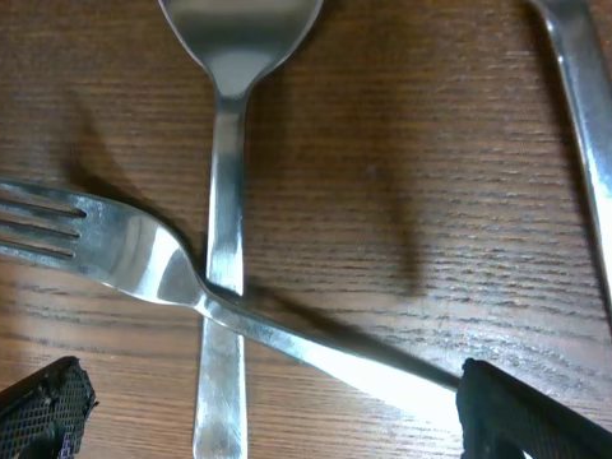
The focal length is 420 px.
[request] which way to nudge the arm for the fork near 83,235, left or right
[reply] The side of the gripper that the fork near 83,235 is on is the left.
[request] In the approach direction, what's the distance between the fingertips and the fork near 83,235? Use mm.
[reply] The approach-axis offset between the TCP and the fork near 83,235 is 39 mm.
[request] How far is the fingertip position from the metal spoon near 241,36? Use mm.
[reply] Measured at the fingertips, my distance to the metal spoon near 241,36 is 82 mm.
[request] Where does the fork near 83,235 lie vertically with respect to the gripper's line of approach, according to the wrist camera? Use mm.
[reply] In the wrist camera image, the vertical offset of the fork near 83,235 from the gripper's pointing line is 18 mm up.
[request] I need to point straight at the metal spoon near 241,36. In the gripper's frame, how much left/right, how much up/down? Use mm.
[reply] Aligning the claw with the metal spoon near 241,36 in the gripper frame takes 7 mm left and 72 mm up.
